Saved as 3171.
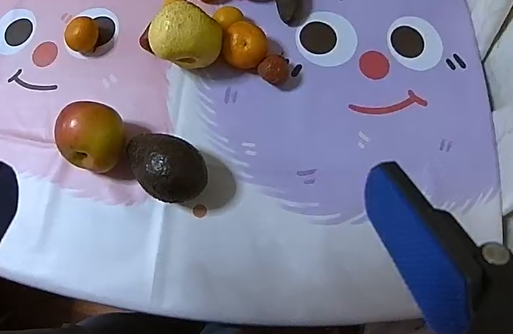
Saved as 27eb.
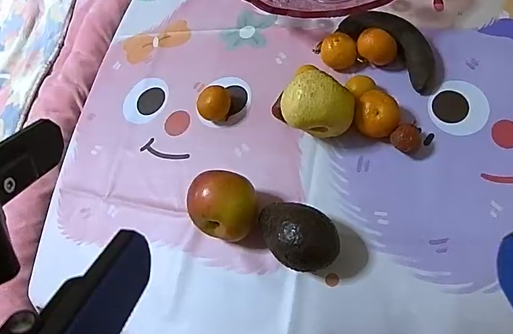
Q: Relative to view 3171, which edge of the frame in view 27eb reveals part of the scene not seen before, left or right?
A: left
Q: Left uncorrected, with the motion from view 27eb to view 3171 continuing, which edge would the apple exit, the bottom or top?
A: top
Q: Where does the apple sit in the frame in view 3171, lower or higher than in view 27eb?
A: higher
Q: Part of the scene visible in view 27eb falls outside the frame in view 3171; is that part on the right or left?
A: left
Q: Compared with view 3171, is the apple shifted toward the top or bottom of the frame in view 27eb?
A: bottom
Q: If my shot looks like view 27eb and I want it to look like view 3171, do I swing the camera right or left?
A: right
